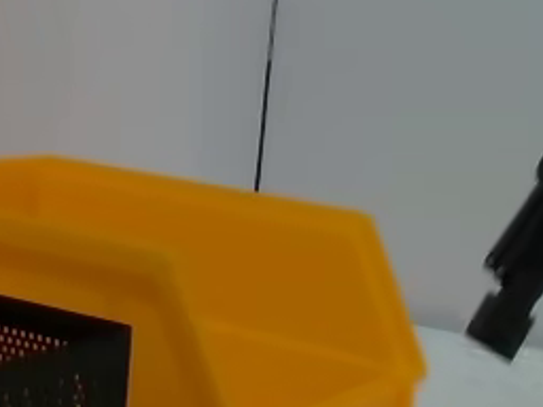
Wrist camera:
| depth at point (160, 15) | 31 inches |
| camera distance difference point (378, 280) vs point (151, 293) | 4 inches |
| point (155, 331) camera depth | 17 inches |
